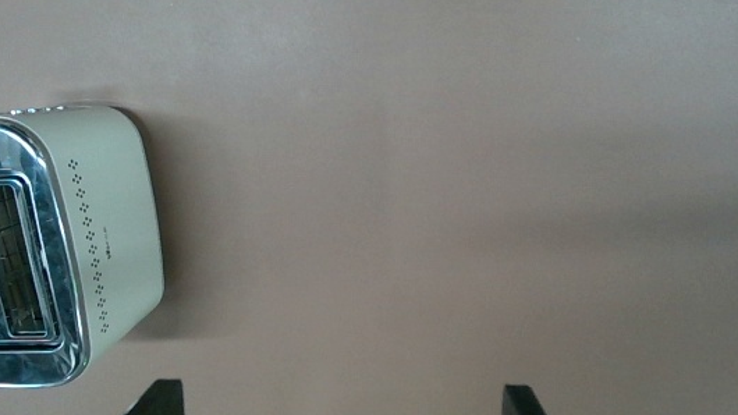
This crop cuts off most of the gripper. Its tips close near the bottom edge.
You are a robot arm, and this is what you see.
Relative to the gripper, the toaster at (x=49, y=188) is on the left.
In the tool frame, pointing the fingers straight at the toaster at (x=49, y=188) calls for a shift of 26.6 cm left and 5.4 cm up.
